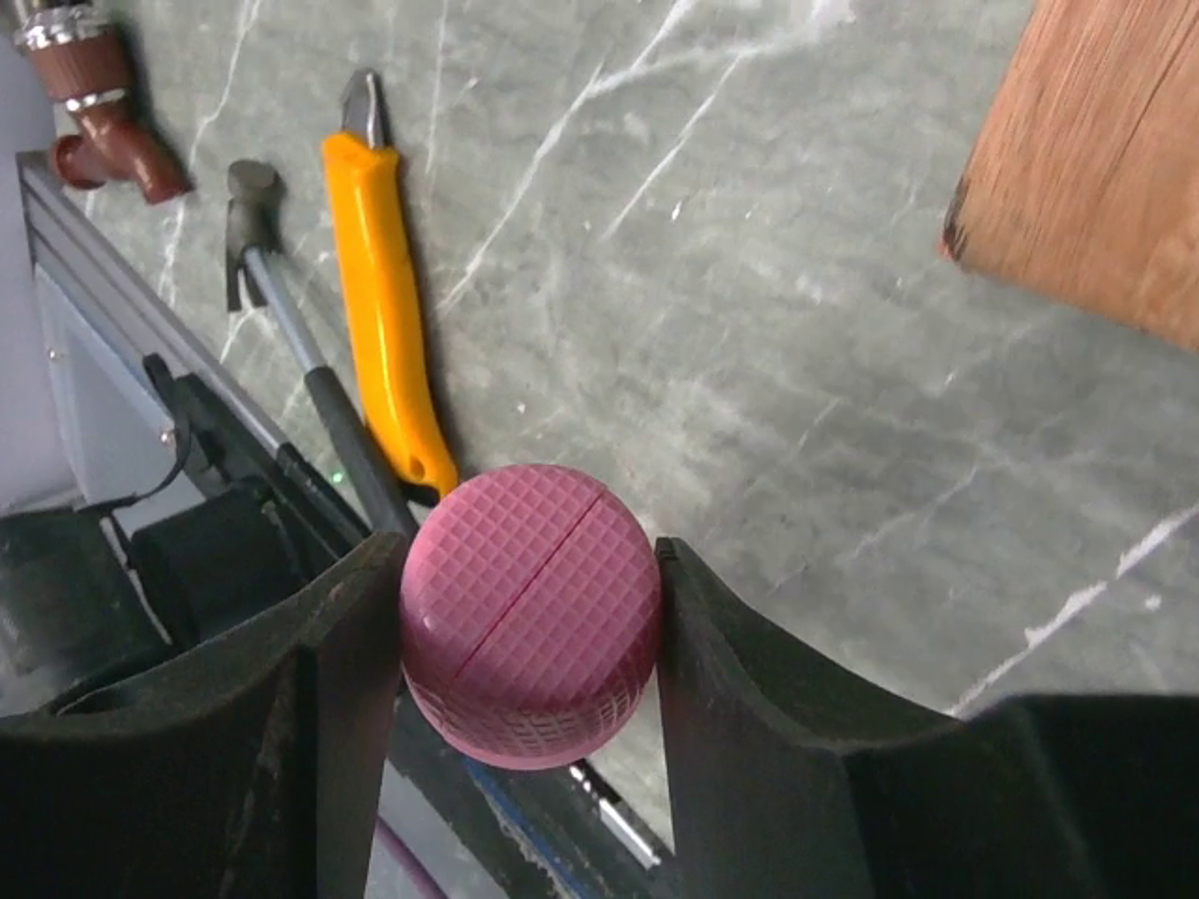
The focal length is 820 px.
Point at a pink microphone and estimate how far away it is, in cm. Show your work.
Pixel: (529, 585)
Edge pixels: (531, 465), (531, 768)
Size in the image = 768 − 465 = 303 px
True size ≈ 4.5 cm
Depth = focal length × true size / size in the image = 820 × 4.5 / 303 = 12.2 cm
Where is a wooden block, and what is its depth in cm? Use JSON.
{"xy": [1147, 205], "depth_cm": 12.9}
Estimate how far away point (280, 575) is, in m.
0.375
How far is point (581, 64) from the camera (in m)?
0.206
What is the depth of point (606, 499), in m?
0.123
